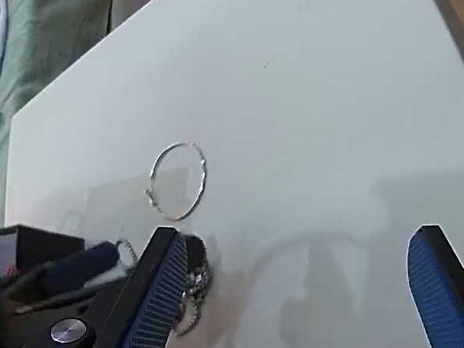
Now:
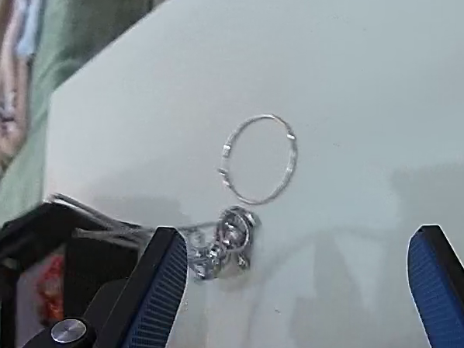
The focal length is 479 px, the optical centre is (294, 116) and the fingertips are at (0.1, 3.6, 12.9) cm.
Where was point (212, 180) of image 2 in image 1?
[142, 199]
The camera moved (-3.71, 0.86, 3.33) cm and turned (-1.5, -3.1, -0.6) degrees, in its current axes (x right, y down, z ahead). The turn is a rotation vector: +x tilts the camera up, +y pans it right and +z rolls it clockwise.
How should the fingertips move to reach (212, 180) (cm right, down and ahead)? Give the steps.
Same point in image 1: (142, 199)
Lens distortion: too large to triangulate
Depth ~ 28.5 cm
Right of the camera = (x - centre x) * depth / focal length = (212 - 294) * 28.5 / 479 = -4.9 cm
Down from the camera = (y - centre y) * depth / focal length = (180 - 116) * 28.5 / 479 = 3.8 cm
Offset = (right, down, depth) - fingertips = (-4.9, 3.8, 28.5) - (0.1, 3.6, 12.9) = (-5.0, 0.2, 15.6) cm
Between the fingers? no
